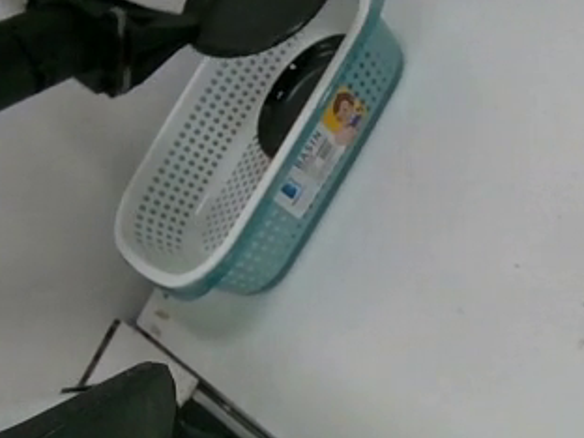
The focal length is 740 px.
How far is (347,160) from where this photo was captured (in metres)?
0.721

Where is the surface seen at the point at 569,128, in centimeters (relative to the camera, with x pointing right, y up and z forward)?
(21.5, 7.1, 55.6)

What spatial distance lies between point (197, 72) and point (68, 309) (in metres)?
0.304

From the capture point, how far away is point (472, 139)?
0.627 meters

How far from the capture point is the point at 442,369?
53.7 centimetres

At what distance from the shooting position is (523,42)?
636 millimetres

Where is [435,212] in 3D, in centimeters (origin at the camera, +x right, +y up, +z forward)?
(12.1, 0.6, 61.9)

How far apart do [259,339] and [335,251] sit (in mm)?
113

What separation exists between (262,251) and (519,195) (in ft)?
0.802

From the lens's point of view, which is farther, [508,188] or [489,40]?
[489,40]

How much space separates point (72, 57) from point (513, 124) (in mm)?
347

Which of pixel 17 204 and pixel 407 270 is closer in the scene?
pixel 407 270

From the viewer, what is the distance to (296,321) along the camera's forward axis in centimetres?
68.2

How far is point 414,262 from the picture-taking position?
0.609 m

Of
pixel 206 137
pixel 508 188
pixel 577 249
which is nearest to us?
pixel 577 249

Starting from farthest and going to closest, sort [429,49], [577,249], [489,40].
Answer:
[429,49] > [489,40] > [577,249]

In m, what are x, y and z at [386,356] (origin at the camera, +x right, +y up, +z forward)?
(0.076, -0.110, 0.584)

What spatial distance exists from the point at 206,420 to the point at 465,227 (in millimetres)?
311

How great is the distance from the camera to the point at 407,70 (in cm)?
73.7

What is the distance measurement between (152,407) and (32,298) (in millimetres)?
758

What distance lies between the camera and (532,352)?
0.488 meters

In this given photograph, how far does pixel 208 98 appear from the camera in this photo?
0.867 meters

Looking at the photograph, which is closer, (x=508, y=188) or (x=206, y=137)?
(x=508, y=188)
